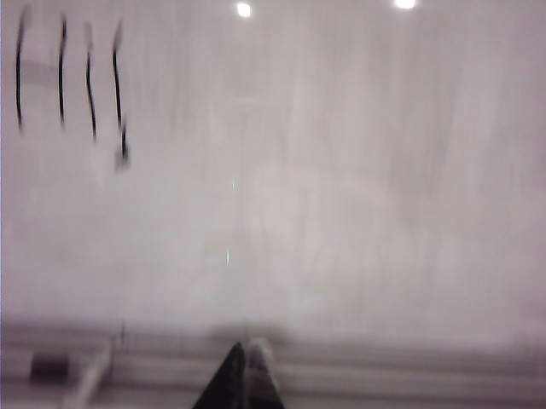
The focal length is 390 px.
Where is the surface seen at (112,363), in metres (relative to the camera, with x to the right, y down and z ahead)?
(-0.171, 0.166, 0.404)

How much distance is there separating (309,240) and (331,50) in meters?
0.193

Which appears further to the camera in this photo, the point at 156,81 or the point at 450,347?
the point at 450,347

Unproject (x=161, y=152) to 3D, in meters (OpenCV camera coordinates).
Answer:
(-0.115, -0.051, 0.385)

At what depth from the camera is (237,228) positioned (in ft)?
1.345

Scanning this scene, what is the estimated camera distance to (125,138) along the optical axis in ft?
1.242

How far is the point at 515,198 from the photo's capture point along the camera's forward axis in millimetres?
425

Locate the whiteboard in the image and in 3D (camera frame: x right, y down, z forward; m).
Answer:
(324, 187), at (0.049, -0.016, 0.406)

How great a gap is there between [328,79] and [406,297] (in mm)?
258

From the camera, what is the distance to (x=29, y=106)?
364mm

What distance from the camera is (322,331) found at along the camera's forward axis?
0.448 meters

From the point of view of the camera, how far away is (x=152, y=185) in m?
0.392

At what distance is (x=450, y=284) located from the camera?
1.460 feet

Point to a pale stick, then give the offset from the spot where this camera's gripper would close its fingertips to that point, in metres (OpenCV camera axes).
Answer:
[89,376], offset (-0.178, 0.134, 0.290)

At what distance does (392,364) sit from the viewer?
0.460 m

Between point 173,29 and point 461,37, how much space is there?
0.901 feet

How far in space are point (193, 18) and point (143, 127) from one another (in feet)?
0.365
